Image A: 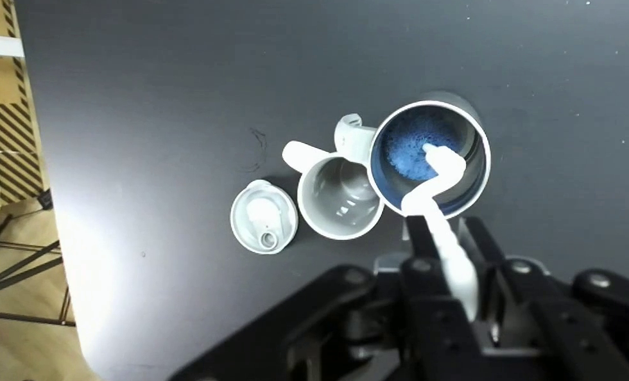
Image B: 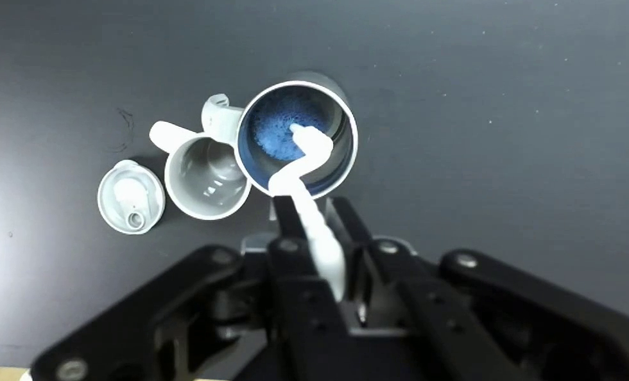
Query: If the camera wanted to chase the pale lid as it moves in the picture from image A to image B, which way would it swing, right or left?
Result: Left
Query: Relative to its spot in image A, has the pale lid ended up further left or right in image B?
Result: Left
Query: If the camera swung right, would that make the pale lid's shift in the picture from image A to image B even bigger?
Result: Yes
